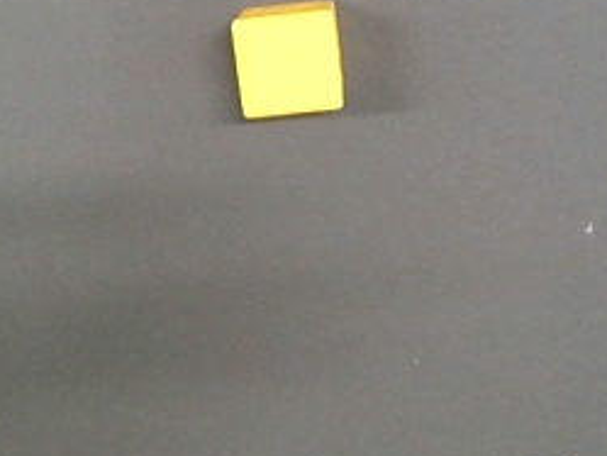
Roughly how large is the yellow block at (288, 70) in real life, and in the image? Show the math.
True size ≈ 5.3 cm
Edge pixels: (282, 6), (293, 113)
Size in pixels = √((293 − 282)² + (113 − 6)²) = 108 px
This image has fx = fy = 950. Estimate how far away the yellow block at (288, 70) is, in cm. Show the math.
Depth = focal length × true size / size in pixels = 950 × 5.3 / 108 = 46.6 cm
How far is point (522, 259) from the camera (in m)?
0.54
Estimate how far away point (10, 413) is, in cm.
57.8
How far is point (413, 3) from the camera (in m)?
0.51
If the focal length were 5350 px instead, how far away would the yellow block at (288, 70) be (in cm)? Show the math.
Depth = focal length × true size / size in pixels = 5350 × 5.3 / 108 = 262.5 cm
